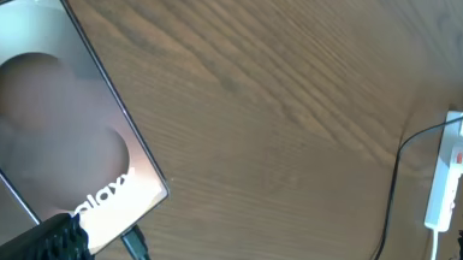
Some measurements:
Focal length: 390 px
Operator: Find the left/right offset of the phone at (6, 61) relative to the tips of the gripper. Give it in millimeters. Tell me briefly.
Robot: From here, 143mm to the left.
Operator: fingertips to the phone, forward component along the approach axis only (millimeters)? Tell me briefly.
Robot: About 126mm along the axis.
